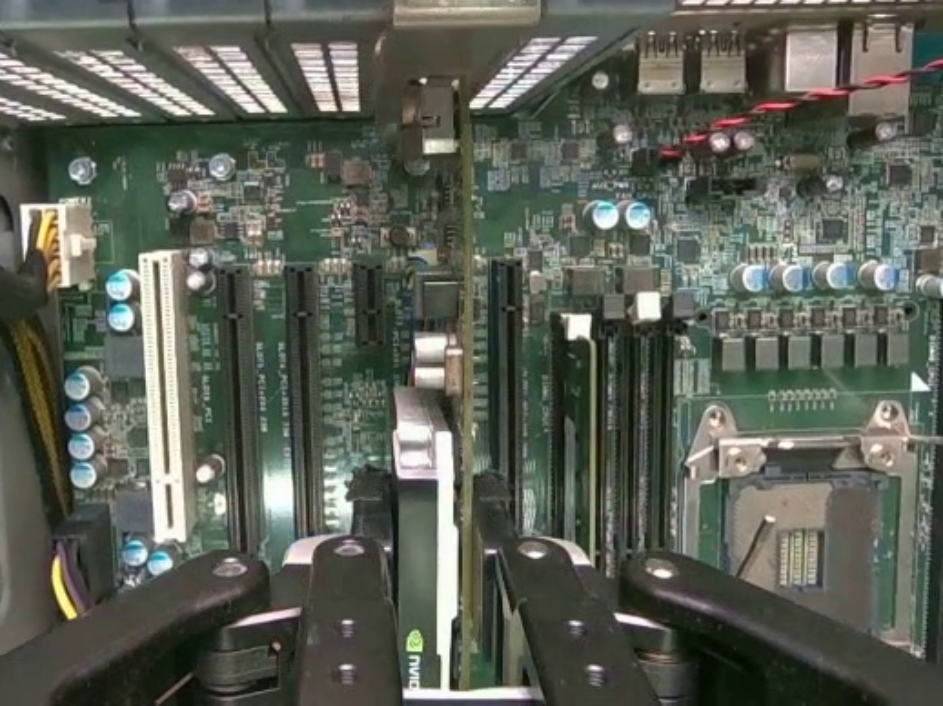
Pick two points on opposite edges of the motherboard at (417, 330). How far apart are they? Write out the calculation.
Actual span ≈ 27.7 cm
Endpoints: (60, 308), (940, 363)
Span in pixels = √((940 − 60)² + (363 − 308)²) = 882 px
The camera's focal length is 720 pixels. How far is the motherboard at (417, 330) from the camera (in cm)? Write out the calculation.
Distance from the camera = focal length × actual span ÷ span in pixels = 720 × 27.7 ÷ 882 = 22.6 cm
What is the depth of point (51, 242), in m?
0.19
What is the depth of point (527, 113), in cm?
21.6
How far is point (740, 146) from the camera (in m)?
0.21
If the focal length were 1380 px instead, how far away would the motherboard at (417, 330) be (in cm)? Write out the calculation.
Distance from the camera = focal length × actual span ÷ span in pixels = 1380 × 27.7 ÷ 882 = 43.3 cm
